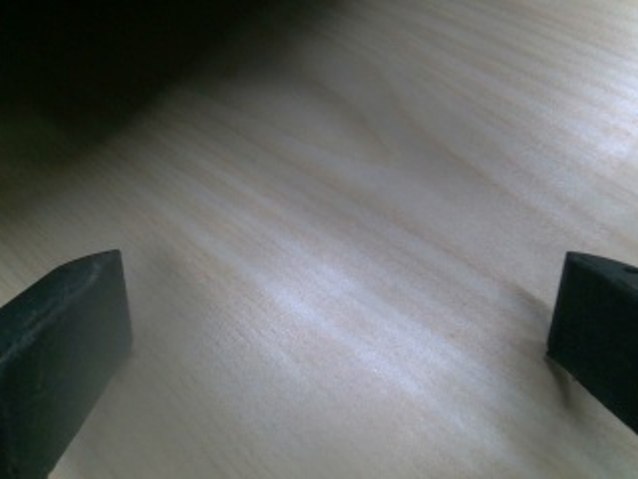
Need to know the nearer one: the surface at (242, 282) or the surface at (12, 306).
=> surface at (12, 306)
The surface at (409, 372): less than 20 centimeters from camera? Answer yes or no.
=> yes
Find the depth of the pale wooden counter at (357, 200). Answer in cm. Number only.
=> 13.3
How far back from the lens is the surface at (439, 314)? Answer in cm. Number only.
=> 12.0
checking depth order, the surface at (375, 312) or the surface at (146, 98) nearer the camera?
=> surface at (375, 312)
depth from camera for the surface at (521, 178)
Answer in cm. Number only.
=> 13.5
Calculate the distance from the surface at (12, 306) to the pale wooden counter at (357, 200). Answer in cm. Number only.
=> 9.3
